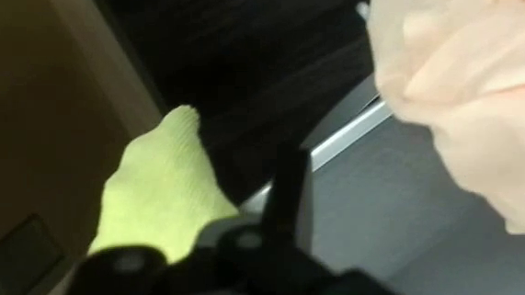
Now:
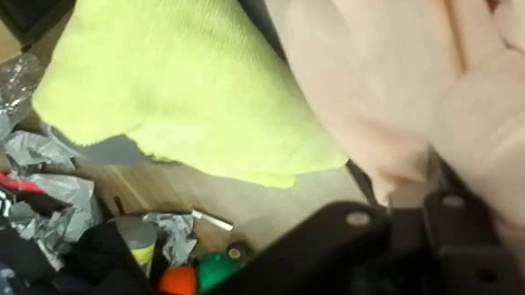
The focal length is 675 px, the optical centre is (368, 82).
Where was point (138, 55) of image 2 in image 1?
out of view
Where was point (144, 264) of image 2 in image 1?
out of view
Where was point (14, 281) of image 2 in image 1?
out of view
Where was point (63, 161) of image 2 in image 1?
out of view
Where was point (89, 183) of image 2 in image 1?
out of view
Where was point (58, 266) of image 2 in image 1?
out of view
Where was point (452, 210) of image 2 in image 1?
on the gripper
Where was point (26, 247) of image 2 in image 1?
out of view
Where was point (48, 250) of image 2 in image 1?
out of view
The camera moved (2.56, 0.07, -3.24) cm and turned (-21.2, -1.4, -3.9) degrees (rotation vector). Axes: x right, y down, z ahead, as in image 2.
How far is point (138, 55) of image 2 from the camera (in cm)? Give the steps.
Match in image 1: out of view, so can't triangulate
Depth ≈ 30.6 cm
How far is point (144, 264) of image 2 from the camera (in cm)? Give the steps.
Match in image 1: out of view, so can't triangulate
Depth ≈ 87.9 cm
